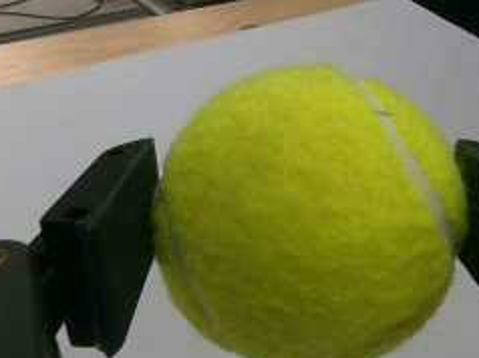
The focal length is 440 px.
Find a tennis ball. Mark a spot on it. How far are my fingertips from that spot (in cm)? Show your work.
Where the fingertips would meet: pixel (295, 188), depth ≈ 10.8 cm
Tennis ball: pixel (308, 198), depth ≈ 7.7 cm
Forward = object depth − fingertip depth = 7.7 − 10.8 = -3.1 cm
Right of the fingertips ≈ 0.1 cm
Down from the fingertips ≈ 0.3 cm
Straight-line distance = √(forward² + right² + down²) = √((-3.1)² + 0.1² + 0.3²) = 3.1 cm
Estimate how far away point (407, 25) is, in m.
0.563
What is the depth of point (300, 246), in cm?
7.8
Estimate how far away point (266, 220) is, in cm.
7.9
